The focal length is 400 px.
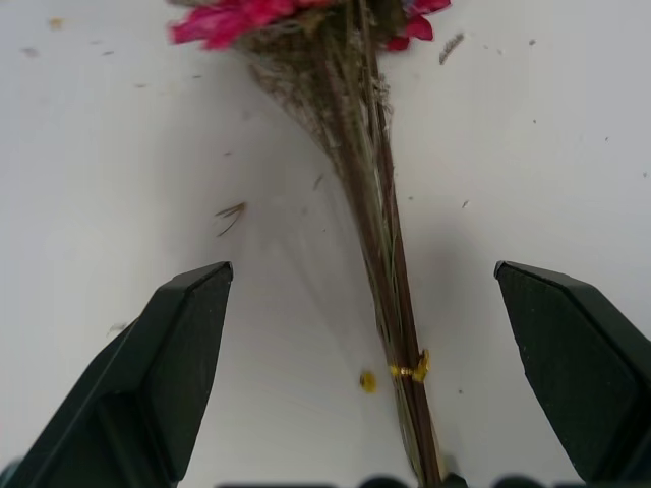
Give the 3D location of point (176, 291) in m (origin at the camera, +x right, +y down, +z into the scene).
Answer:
(-0.029, 0.009, 0.077)

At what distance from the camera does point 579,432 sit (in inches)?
2.86

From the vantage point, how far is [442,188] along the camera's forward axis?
0.14 meters

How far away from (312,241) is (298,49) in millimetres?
63

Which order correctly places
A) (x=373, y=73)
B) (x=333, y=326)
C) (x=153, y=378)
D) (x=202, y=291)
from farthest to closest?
(x=333, y=326) → (x=373, y=73) → (x=202, y=291) → (x=153, y=378)

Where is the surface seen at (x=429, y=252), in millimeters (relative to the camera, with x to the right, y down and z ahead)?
(35, 2, 135)

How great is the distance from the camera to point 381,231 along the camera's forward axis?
0.12 meters

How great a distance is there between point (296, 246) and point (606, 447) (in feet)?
0.34

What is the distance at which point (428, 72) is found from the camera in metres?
0.14

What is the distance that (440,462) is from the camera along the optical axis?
0.433ft

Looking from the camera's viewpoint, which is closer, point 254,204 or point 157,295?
point 157,295

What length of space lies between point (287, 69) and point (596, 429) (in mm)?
118

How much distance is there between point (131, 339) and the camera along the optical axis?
66 mm

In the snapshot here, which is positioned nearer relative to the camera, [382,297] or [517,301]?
[517,301]

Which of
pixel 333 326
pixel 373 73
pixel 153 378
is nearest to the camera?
pixel 153 378

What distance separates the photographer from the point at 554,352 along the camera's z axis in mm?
80

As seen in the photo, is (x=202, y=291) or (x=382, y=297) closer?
(x=202, y=291)

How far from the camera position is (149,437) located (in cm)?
6.2

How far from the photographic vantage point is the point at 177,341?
69 millimetres

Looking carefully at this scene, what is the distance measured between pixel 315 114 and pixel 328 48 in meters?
0.02

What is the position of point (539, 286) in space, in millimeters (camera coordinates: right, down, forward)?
(46, 8, 86)

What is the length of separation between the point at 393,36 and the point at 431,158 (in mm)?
40

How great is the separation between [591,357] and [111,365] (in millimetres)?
80
